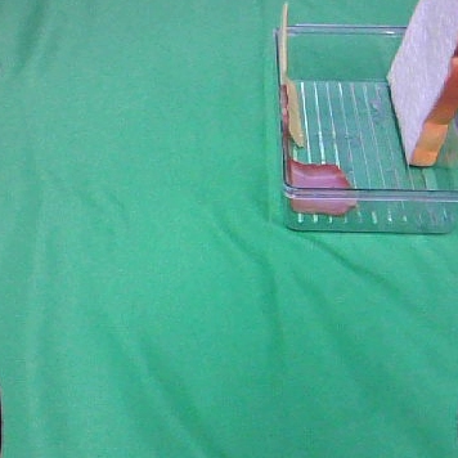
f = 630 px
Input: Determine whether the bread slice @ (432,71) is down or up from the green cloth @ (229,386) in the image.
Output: up
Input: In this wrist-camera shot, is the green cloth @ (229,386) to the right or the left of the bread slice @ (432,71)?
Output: left
